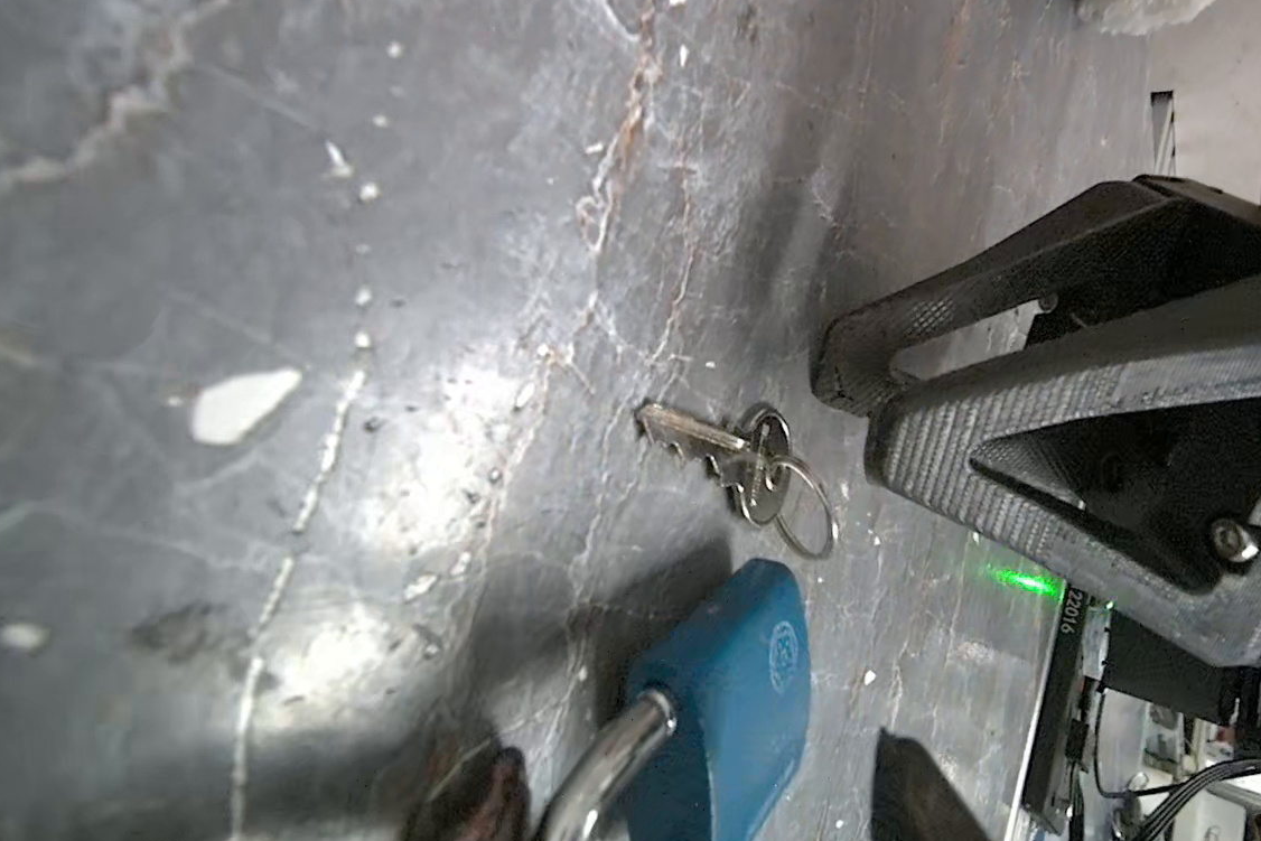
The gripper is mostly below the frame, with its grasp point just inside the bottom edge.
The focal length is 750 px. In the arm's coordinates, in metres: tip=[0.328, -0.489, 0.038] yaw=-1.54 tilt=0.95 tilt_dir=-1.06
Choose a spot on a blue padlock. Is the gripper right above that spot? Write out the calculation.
Blue padlock: at (701, 746)
Spot straight below the gripper: (660, 779)
Error right in the image: about 0.004 m
Error up in the image: about 0.003 m
Image right, in the arm's axes = (cos(yaw), sin(yaw)) = (cos(-1.54), sin(-1.54)) = (0.031, -1.000)
Image up, in the arm's axes = (-sin(yaw), cos(yaw)) = (1.000, 0.031)
Move = error right * image right + error up * image up = 0.004 * (0.031, -1.000) + 0.003 * (1.000, 0.031) = (0.003, -0.004) m
Target = tip + move = (0.328, -0.489) + (0.003, -0.004) = (0.331, -0.493) m
Distance to move = sqrt(0.003^2 + (-0.004)^2) = 0.005 m
Lined up (within 0.02 m)? 0.005 < 0.02, so yes
